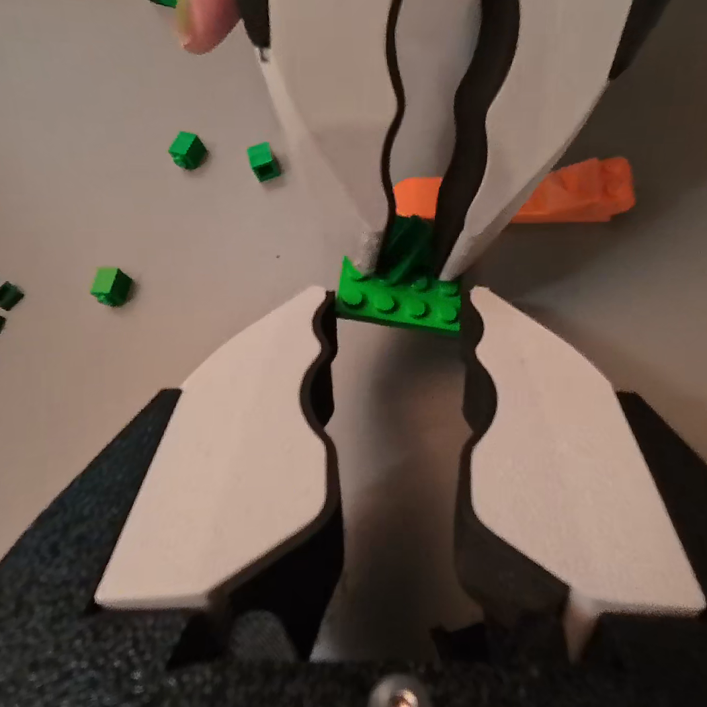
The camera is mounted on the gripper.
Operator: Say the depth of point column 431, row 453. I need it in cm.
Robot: 14.8 centimeters
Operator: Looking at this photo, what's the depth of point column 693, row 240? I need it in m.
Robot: 0.151 meters
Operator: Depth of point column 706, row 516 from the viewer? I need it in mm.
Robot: 70 millimeters
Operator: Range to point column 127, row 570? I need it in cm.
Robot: 6.9 centimeters
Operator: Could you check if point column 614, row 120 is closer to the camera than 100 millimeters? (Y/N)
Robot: N
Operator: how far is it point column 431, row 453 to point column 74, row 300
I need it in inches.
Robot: 5.4 inches
